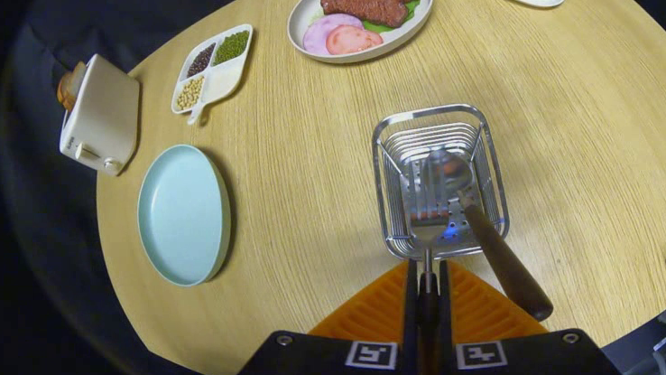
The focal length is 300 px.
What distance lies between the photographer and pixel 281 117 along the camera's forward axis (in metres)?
0.359

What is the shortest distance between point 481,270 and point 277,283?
0.705ft

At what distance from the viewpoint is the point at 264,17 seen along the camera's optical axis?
443mm

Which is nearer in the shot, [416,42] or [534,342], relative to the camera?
[534,342]

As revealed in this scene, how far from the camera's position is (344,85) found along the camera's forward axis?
333 millimetres

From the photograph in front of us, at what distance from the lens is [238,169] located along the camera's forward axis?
1.209 feet

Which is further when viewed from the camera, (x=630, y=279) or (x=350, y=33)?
(x=350, y=33)

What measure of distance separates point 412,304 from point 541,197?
0.203 metres

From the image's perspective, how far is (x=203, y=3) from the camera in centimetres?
60.3

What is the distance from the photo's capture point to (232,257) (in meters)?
0.351

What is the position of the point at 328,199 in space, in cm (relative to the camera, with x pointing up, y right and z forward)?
(-1.4, -0.5, 30.9)

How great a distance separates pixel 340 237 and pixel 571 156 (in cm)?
24.9

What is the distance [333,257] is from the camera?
0.295m

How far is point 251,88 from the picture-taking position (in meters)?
0.397

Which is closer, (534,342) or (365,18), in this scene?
(534,342)

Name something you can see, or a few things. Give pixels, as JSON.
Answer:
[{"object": "slim metal fork handle", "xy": [428, 261]}, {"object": "wire cutlery holder", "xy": [398, 136]}, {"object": "steel spoon bowl", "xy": [451, 170]}]

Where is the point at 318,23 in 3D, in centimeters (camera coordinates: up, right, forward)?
(25.1, -3.8, 35.3)

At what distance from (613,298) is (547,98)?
258 millimetres
